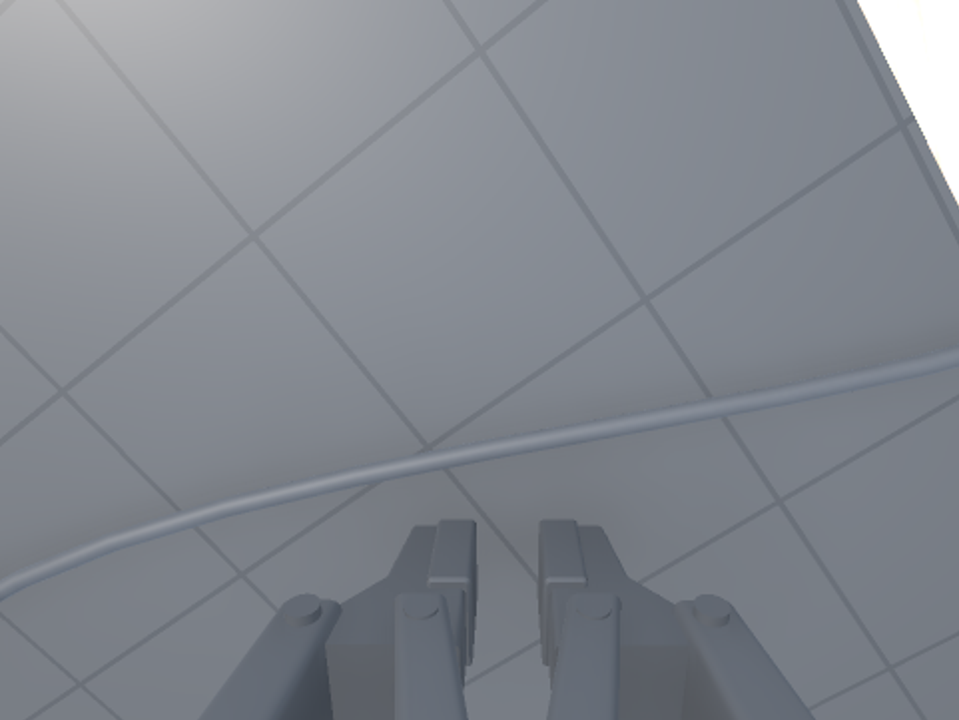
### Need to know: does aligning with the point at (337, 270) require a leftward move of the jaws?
yes

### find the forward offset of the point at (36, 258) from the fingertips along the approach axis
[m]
0.008 m

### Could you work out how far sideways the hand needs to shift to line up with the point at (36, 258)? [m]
0.073 m left

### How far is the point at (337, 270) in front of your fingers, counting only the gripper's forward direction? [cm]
0.8 cm

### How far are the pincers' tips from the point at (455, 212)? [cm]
5.7 cm

